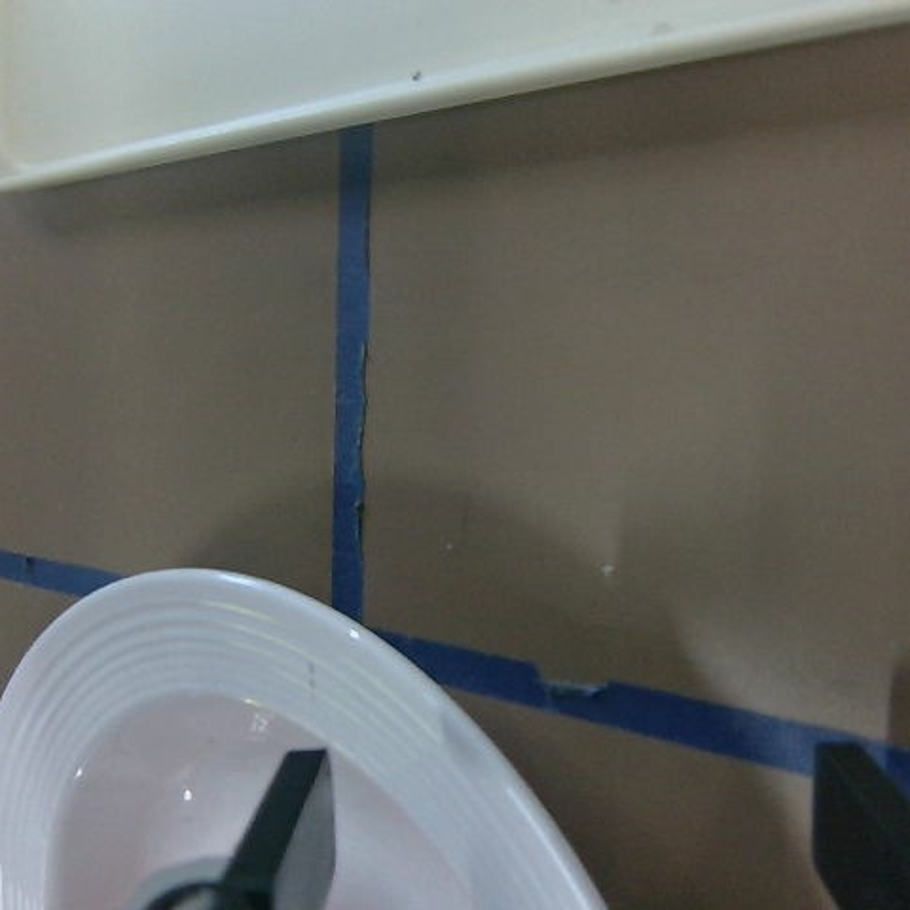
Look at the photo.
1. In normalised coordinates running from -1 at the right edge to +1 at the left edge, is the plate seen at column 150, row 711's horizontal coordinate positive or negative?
positive
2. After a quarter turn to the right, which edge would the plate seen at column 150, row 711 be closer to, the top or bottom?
top
